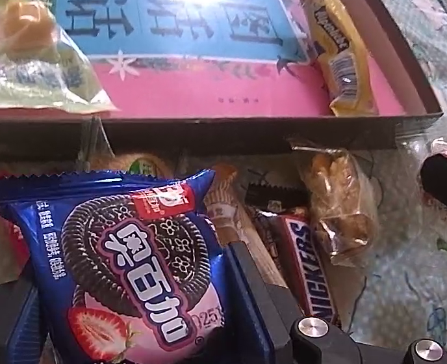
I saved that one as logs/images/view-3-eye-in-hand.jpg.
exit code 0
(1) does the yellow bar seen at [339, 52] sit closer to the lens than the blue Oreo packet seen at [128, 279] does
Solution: no
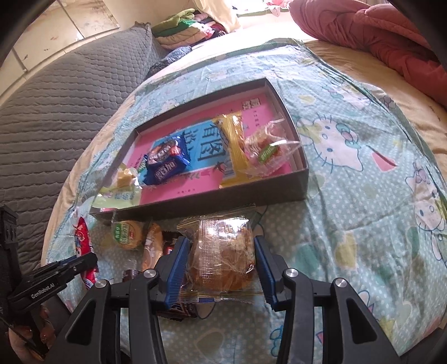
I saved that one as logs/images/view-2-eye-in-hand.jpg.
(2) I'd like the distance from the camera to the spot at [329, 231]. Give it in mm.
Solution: ~115mm
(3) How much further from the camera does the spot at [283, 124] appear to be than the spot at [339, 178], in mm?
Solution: ~29mm
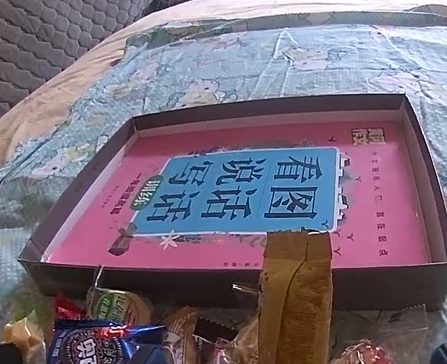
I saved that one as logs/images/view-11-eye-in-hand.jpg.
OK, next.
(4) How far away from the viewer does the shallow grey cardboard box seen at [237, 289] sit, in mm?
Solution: ~199mm
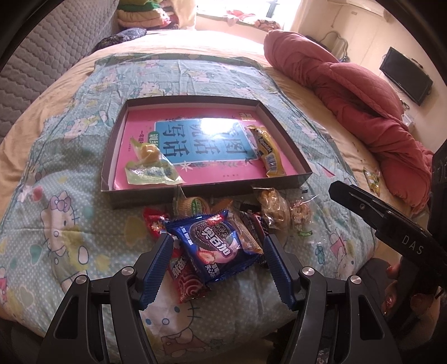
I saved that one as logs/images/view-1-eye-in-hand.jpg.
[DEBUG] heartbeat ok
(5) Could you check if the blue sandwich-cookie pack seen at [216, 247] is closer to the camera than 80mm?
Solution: no
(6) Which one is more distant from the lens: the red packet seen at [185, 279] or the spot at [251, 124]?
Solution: the spot at [251, 124]
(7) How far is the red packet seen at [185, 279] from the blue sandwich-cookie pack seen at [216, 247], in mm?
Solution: ~44mm
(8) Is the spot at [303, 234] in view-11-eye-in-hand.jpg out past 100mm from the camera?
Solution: yes
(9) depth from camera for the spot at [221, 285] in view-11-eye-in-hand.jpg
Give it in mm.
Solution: ~212mm
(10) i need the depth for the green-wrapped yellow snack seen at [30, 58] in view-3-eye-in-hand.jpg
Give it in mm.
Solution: ~169mm
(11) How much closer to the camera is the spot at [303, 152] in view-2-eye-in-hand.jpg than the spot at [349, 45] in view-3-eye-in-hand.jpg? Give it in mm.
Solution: 100mm
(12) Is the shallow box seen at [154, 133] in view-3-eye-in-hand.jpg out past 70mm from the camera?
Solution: yes
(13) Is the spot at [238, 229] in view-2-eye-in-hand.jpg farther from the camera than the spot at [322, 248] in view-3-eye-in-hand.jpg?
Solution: no
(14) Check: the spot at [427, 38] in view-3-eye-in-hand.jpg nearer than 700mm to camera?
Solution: yes
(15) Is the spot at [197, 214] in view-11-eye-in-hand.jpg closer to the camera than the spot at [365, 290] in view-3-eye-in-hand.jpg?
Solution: no
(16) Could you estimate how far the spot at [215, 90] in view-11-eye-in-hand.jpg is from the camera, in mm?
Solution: ~515mm
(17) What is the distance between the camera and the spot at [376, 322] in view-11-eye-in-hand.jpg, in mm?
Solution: ~190mm
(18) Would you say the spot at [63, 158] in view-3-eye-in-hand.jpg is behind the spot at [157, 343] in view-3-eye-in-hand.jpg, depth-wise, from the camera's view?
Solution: yes
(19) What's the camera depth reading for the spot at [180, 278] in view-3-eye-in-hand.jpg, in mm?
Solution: ~103mm
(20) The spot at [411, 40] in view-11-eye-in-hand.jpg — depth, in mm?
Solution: ~542mm
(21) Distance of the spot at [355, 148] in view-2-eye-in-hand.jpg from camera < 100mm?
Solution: no
